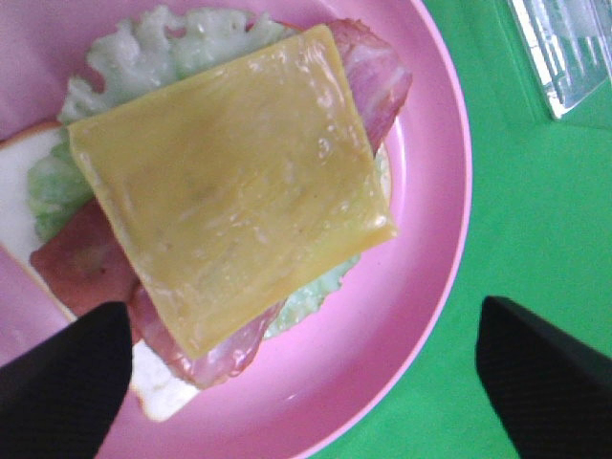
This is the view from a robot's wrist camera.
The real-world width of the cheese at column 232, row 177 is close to 8.9 cm.
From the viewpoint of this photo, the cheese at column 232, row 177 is 15.4 cm away.
